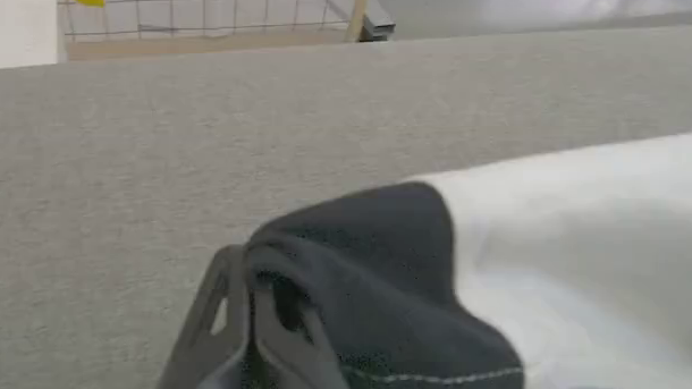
Input: Less than 40 cm between the lens and the spot at pixel (x=84, y=148)? Return a boolean.
Output: True
Input: Camera distance of the spot at pixel (x=40, y=270)?
Output: Around 20 cm
Input: Camera-to-spot at pixel (x=23, y=167) range?
Output: Around 24 cm
Input: How far back from the lens is the spot at pixel (x=109, y=279)?
Output: Around 21 cm
Input: What's the range from the camera to the spot at pixel (x=222, y=89)?
Output: Around 30 cm
Input: How far back from the lens is the spot at pixel (x=230, y=227)?
Output: Around 24 cm
Input: From the camera, how far is the spot at pixel (x=354, y=169)?
Output: Around 28 cm
Input: how far is it the spot at pixel (x=230, y=227) to the spot at pixel (x=84, y=148)
Output: Around 8 cm
